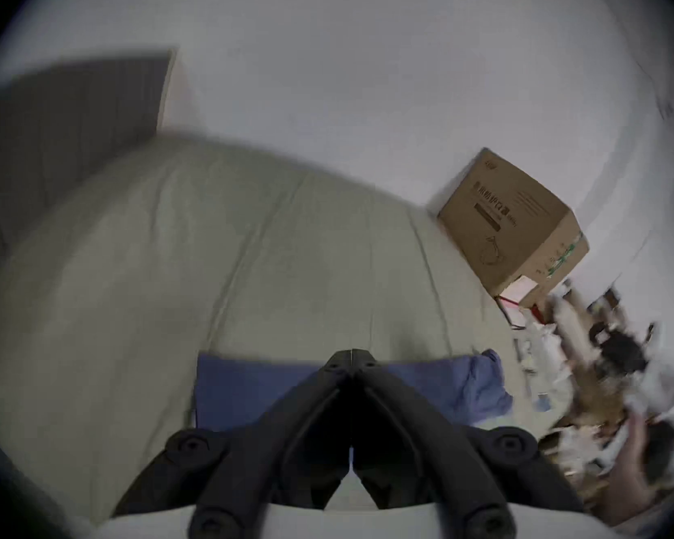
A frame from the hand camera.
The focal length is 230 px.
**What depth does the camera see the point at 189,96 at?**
65.5 cm or so.

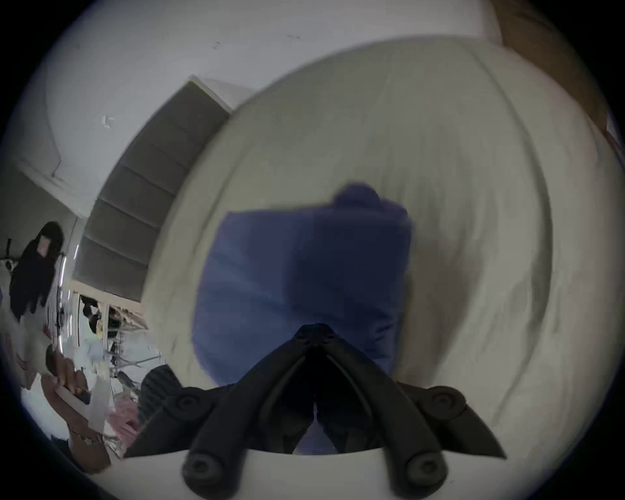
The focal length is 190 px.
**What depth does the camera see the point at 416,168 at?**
12.5 cm or so.

